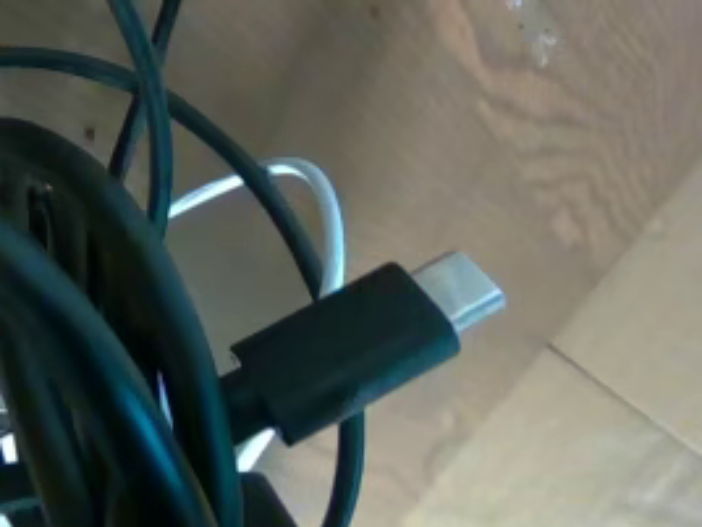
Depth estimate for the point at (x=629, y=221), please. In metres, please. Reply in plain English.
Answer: The range from the camera to the point at (x=629, y=221) is 0.835 m.
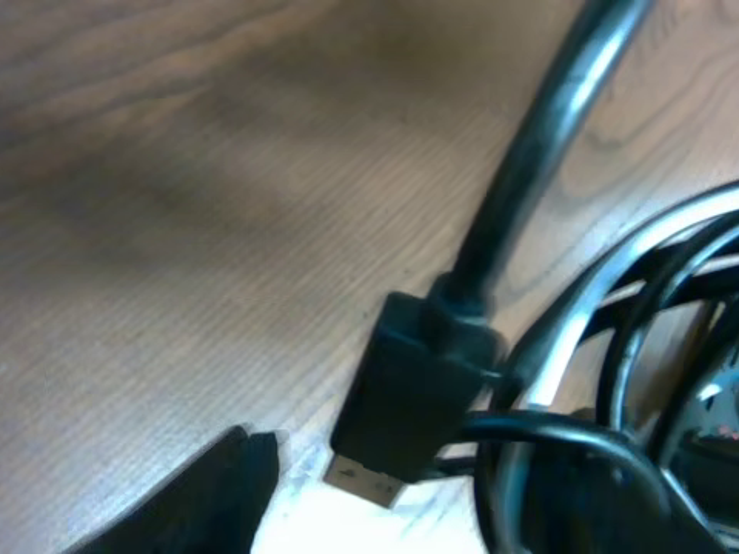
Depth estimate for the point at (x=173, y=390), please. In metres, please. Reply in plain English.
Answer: The range from the camera to the point at (x=173, y=390) is 0.242 m.
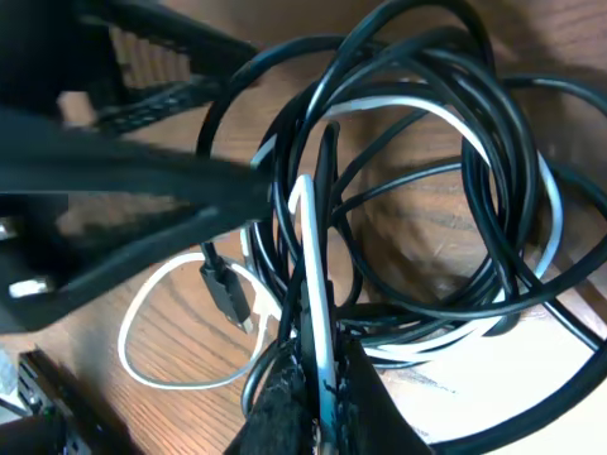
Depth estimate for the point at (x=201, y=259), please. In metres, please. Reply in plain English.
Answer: The range from the camera to the point at (x=201, y=259) is 0.275 m.
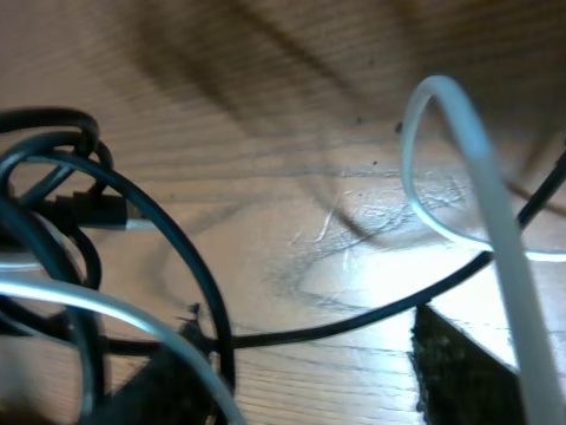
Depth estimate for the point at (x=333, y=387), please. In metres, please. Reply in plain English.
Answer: The range from the camera to the point at (x=333, y=387) is 0.200 m.
